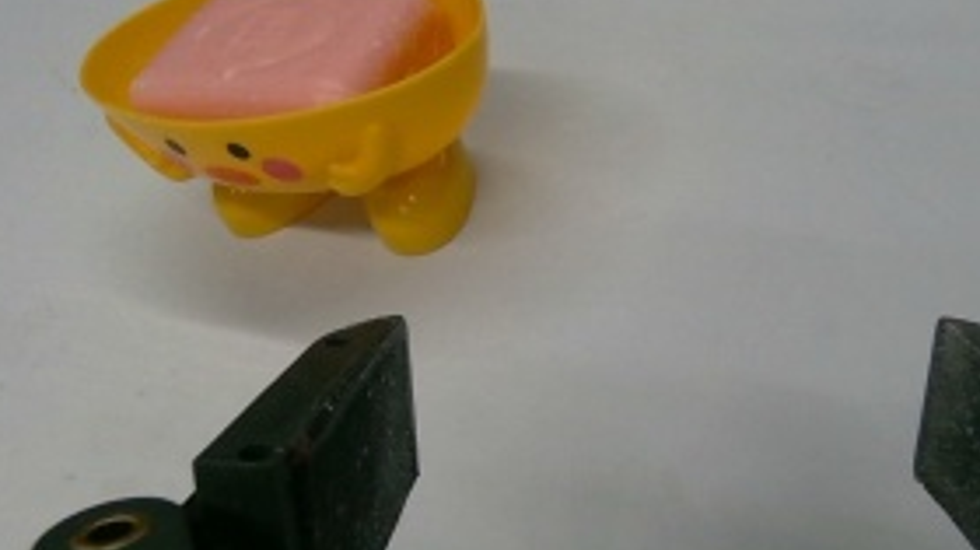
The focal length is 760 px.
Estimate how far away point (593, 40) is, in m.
0.268
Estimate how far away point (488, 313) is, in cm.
20.3
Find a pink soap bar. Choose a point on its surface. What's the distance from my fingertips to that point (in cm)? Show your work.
Where the fingertips would meet: pixel (663, 398), depth ≈ 11.2 cm
Pink soap bar: pixel (281, 50), depth ≈ 19.6 cm
Forward = object depth - fingertip depth = 19.6 - 11.2 = 8.4 cm
Right of the fingertips ≈ -9.2 cm
Down from the fingertips ≈ -8.4 cm
Straight-line distance = sqrt(forward^2 + right^2 + down^2) = sqrt(8.4^2 + (-9.2)^2 + (-8.4)^2) = 15.0 cm
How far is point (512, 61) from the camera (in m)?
0.270
